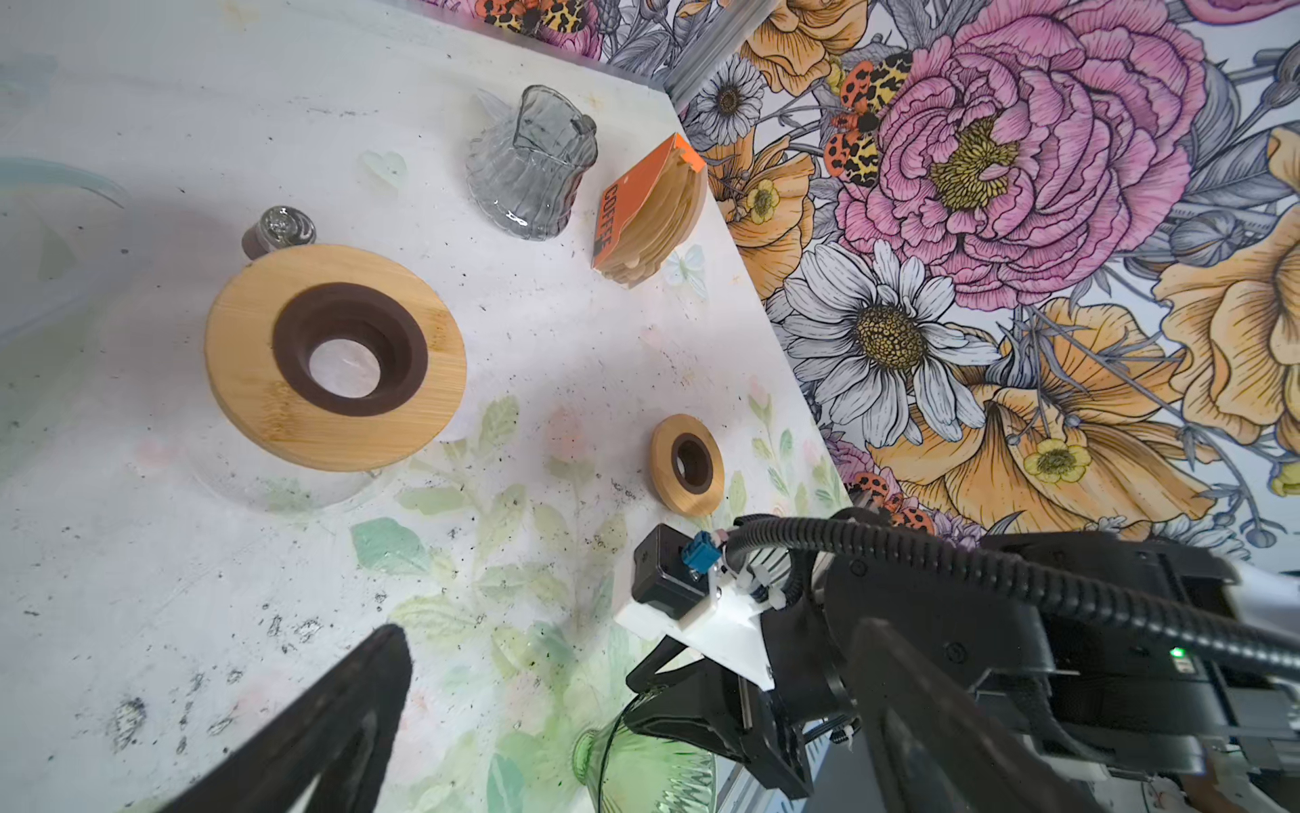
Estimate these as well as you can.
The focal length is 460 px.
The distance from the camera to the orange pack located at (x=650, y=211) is 47.8 cm.
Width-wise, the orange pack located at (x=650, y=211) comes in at 10.0 cm.
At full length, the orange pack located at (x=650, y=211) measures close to 16.3 cm.
